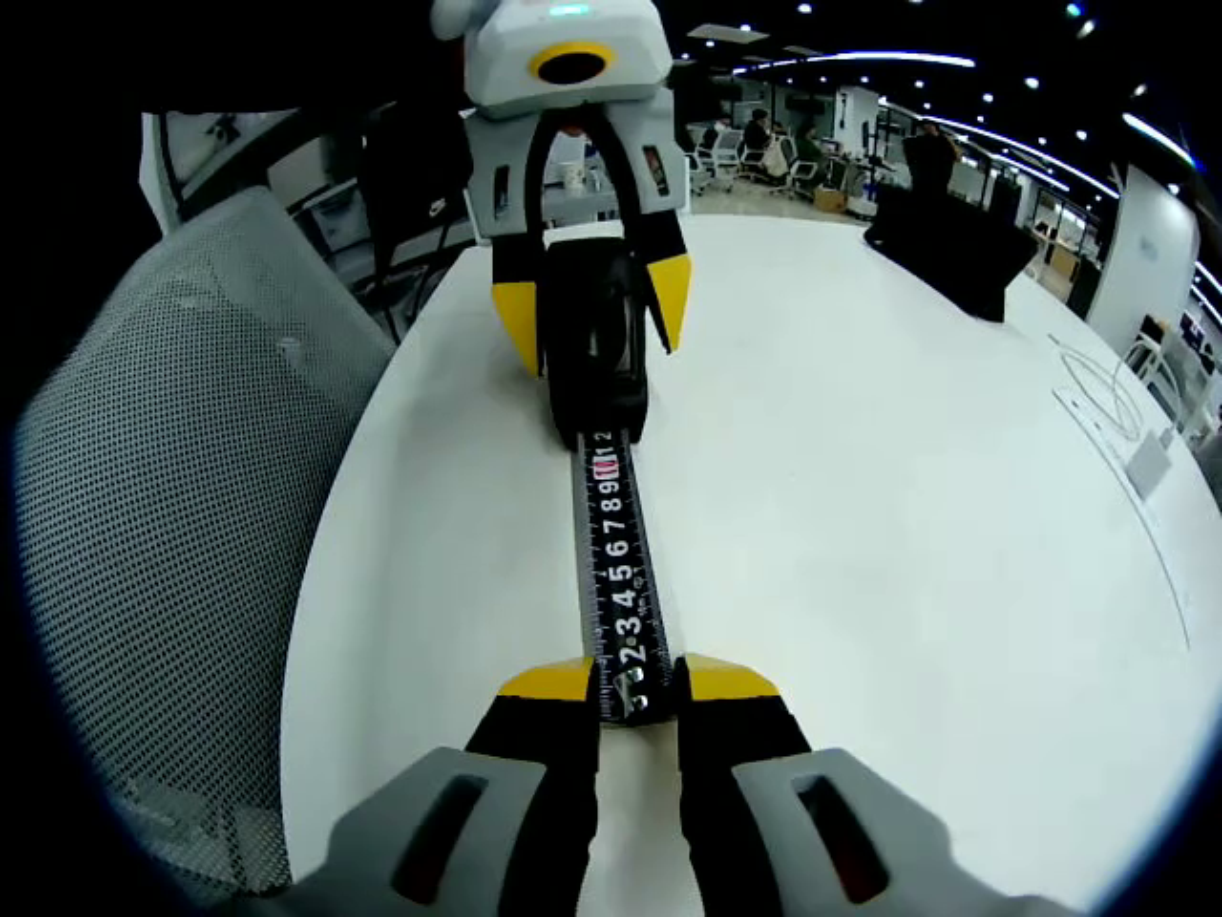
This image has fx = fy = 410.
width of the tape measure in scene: 2.6 centimetres.
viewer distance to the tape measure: 13.1 centimetres.
